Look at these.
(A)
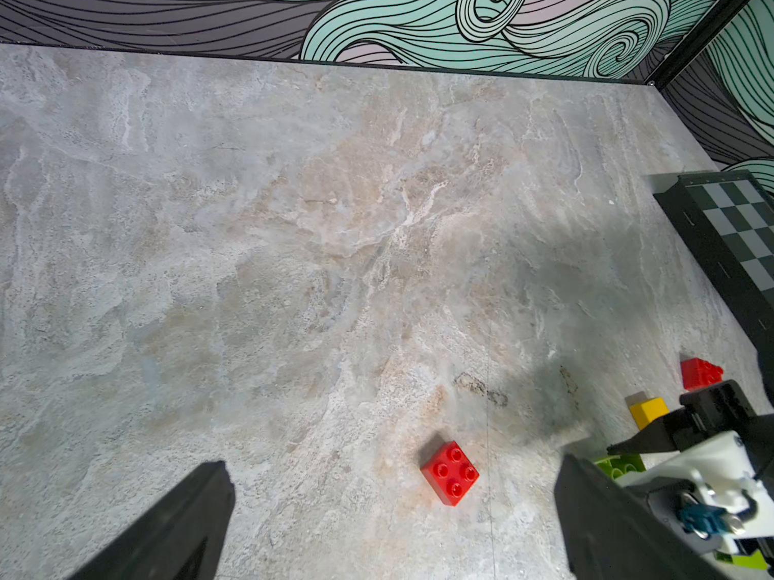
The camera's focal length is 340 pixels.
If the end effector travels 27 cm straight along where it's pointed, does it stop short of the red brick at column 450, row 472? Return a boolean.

false

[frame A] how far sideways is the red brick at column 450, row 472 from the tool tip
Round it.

right by 5 cm

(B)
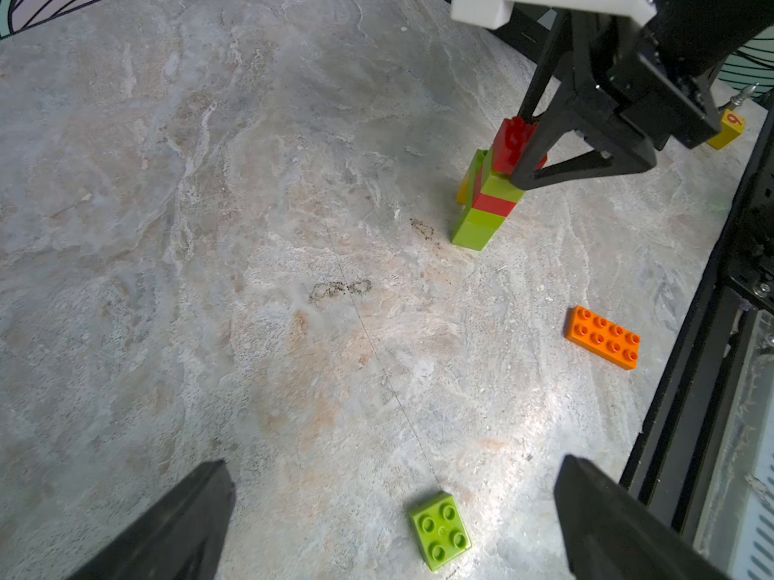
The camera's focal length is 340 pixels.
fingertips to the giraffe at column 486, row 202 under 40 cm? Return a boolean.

true

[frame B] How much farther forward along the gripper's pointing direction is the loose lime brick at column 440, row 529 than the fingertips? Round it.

about 8 cm

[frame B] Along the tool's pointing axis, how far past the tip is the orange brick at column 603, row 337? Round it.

about 20 cm

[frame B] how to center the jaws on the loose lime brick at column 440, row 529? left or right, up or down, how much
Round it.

right by 3 cm and down by 17 cm

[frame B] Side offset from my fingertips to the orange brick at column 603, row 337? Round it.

right by 19 cm

